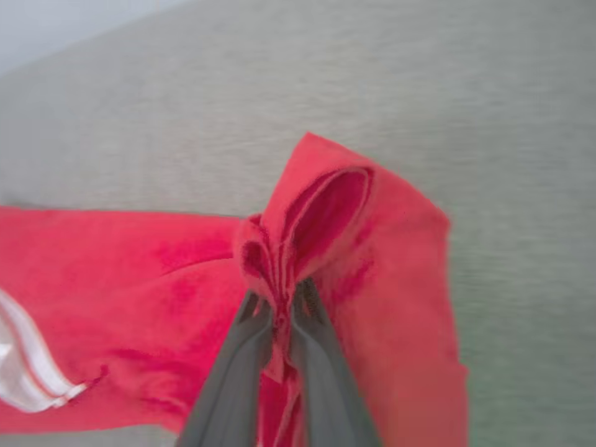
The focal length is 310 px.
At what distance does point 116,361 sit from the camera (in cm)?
15.7

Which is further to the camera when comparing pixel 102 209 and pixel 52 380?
pixel 102 209

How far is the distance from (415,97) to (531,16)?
8.7 cm

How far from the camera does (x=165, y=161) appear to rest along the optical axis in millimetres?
211

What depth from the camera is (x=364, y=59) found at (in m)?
0.200

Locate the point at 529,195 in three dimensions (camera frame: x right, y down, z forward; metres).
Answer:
(0.111, -0.013, 0.152)

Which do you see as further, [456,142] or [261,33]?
[261,33]

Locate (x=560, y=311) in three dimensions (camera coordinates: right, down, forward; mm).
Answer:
(113, 38, 136)

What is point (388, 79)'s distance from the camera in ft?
0.624

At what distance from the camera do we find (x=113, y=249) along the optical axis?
181 mm

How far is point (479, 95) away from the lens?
0.173 meters

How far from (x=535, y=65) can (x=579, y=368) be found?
0.154 meters

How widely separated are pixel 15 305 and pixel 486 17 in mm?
338

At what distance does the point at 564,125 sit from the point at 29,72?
0.494m

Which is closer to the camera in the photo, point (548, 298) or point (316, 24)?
point (548, 298)

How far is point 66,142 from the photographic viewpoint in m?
0.249

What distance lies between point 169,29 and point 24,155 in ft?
0.589

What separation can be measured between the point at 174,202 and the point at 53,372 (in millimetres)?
117

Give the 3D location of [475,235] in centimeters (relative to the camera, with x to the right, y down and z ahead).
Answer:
(8.5, 0.6, 15.2)

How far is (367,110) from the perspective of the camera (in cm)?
18.6

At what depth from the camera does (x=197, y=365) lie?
0.499 ft
